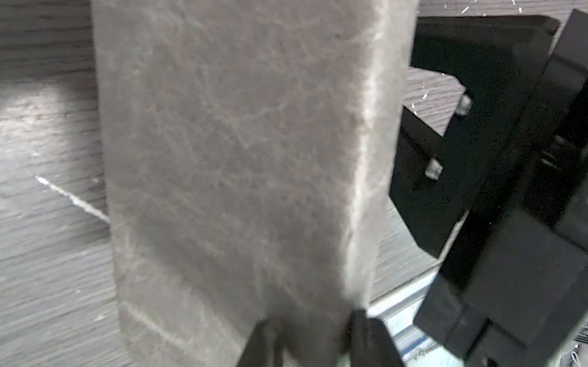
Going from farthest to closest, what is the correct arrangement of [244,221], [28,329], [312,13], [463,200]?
1. [28,329]
2. [463,200]
3. [244,221]
4. [312,13]

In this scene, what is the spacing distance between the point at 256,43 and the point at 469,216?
0.079m

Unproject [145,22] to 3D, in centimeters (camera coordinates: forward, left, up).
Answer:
(8.6, 2.9, 3.0)

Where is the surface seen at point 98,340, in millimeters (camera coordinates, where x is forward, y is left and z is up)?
(178, 69, -50)

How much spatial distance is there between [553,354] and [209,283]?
0.072 meters

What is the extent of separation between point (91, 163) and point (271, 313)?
76 mm

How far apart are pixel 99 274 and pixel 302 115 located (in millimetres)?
116

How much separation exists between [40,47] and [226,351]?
0.278ft

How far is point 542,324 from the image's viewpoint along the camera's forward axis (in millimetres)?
96

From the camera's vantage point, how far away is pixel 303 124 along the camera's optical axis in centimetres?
7.7

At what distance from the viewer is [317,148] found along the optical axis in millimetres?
78

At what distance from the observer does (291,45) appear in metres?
0.071

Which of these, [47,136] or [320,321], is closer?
[320,321]

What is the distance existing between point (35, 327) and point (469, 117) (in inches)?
5.76

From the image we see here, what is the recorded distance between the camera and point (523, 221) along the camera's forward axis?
3.57 inches

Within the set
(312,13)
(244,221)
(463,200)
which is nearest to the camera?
(312,13)

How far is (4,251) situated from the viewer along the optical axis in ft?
0.460

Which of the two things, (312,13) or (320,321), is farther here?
(320,321)

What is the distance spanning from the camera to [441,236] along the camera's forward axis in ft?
0.431

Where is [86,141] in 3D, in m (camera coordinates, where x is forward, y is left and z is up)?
(0.137, 0.061, 0.013)

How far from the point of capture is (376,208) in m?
0.087

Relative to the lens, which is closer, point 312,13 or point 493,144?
point 312,13

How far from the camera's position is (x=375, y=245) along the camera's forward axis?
9.3 cm
